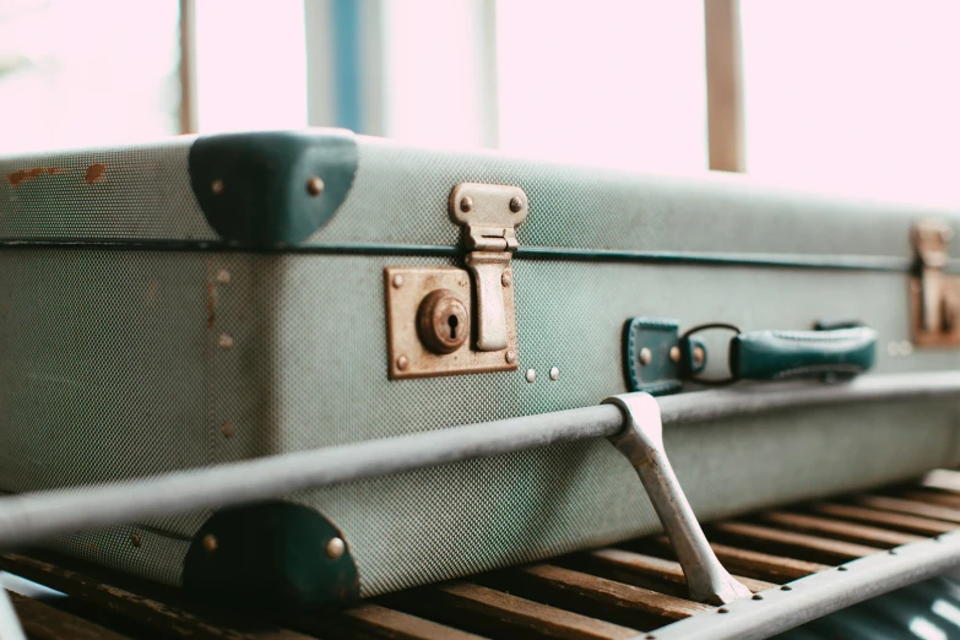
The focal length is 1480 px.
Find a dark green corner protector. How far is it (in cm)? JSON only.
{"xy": [270, 560], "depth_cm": 51.3}
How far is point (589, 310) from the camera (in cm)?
61.0
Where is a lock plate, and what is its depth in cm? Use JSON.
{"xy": [411, 341], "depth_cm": 54.3}
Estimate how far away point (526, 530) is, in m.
0.584
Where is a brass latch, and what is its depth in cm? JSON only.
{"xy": [459, 296], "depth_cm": 55.9}
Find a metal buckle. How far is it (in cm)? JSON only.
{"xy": [693, 356], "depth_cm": 64.3}
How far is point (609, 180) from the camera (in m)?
0.618
